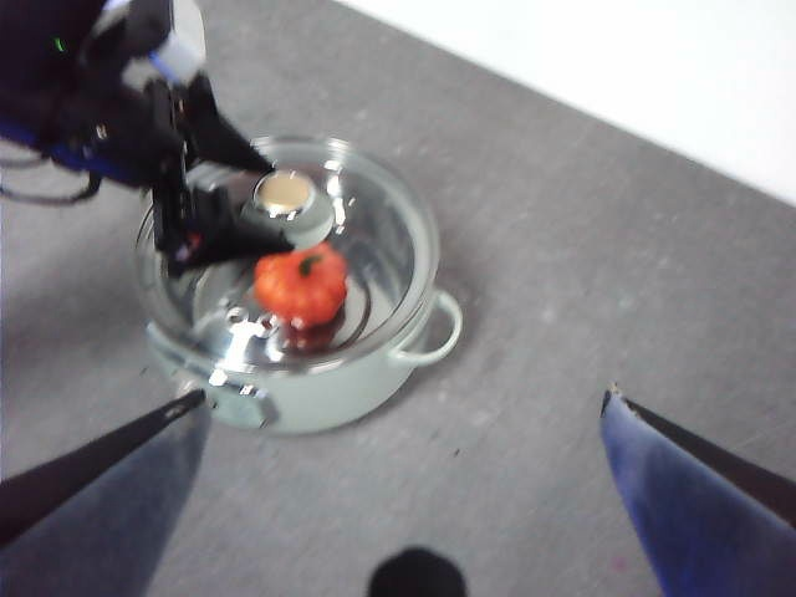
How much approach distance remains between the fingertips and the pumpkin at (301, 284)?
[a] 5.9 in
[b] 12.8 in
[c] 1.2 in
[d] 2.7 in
[b]
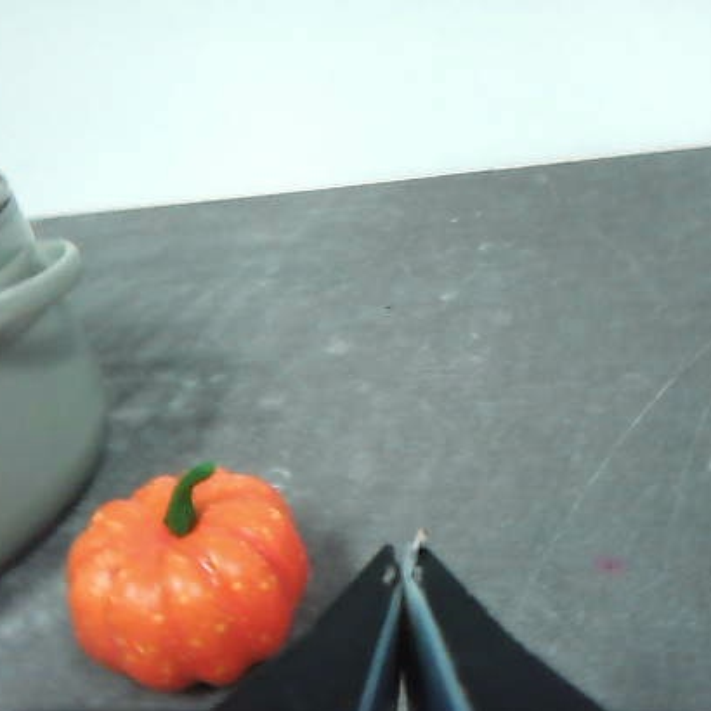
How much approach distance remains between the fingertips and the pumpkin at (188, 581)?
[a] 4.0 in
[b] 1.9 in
[a]
